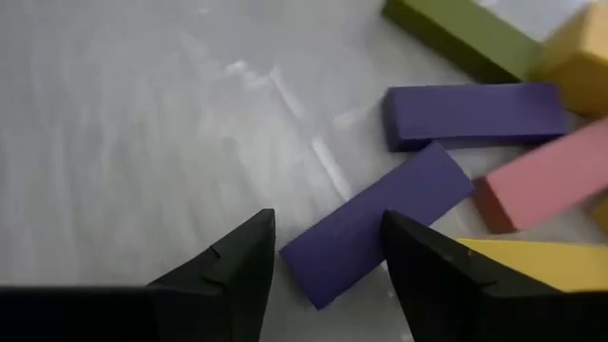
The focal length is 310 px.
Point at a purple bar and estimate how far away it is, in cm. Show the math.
Position in the image: (376, 218)
Edge pixels: (297, 282), (453, 160)
Apparent size = √((453 - 297)² + (282 - 160)²) = 198 px
Physical size ≈ 7.4 cm
Distance from the camera = focal length · physical size / apparent size = 310 · 7.4 / 198 = 11.6 cm
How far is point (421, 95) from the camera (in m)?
0.131
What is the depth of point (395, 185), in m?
0.116
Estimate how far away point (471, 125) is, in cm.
12.7
